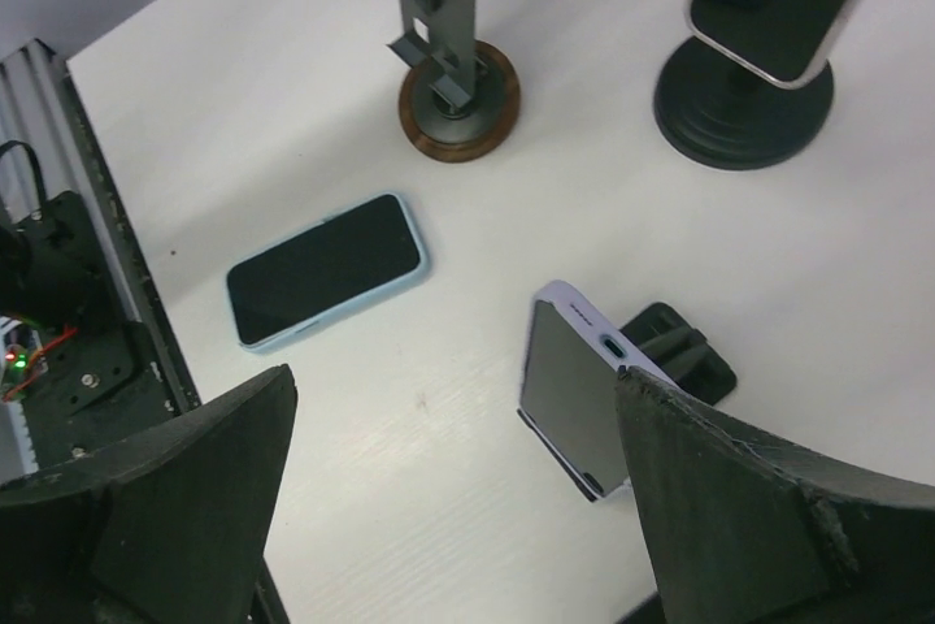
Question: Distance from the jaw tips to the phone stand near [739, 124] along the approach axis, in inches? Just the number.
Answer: 10

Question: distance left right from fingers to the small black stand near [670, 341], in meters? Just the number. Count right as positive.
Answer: 0.12

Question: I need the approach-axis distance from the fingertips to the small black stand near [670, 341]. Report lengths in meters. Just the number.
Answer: 0.10

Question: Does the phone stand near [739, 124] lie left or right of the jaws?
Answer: right

